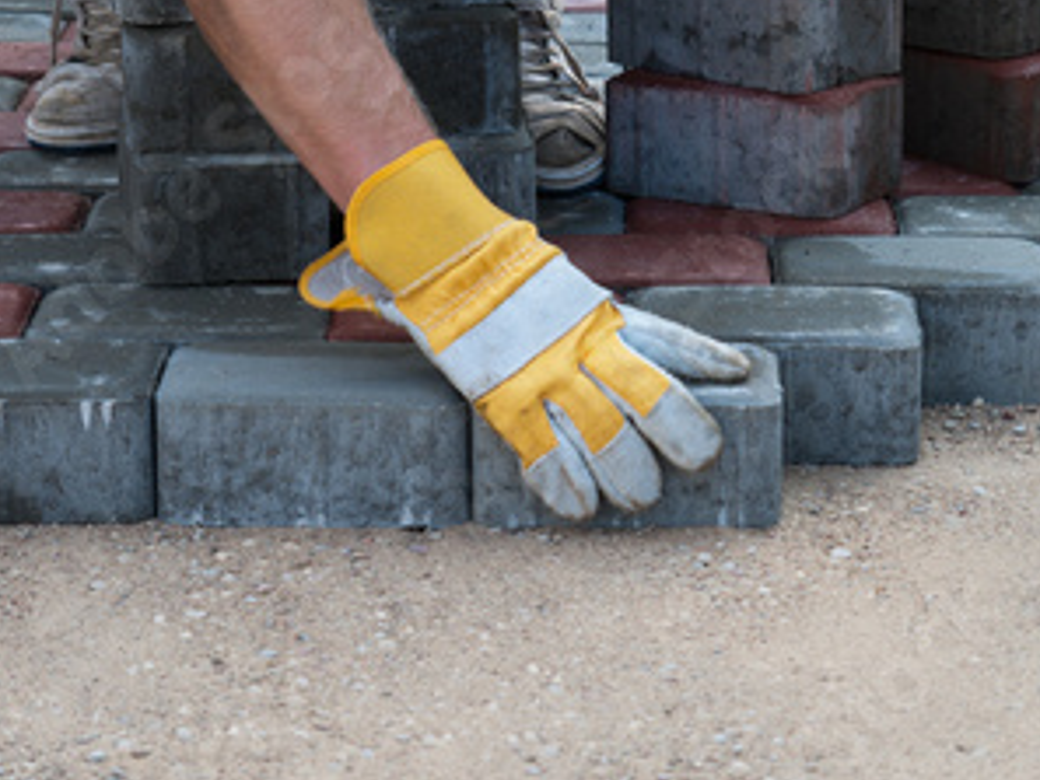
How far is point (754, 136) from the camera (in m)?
2.988
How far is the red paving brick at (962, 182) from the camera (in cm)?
312.7
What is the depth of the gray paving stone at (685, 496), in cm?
245.9
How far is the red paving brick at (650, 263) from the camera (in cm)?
284.0
